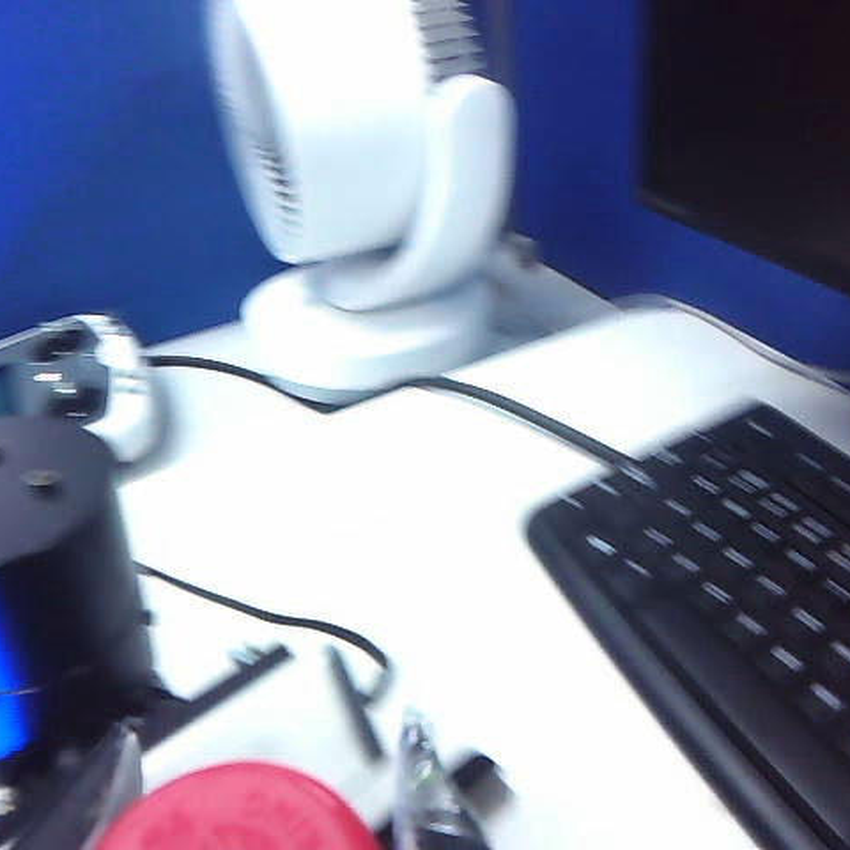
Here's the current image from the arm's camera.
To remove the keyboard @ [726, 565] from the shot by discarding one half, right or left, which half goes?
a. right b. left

a

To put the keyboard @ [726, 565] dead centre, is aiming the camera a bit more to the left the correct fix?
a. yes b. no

b

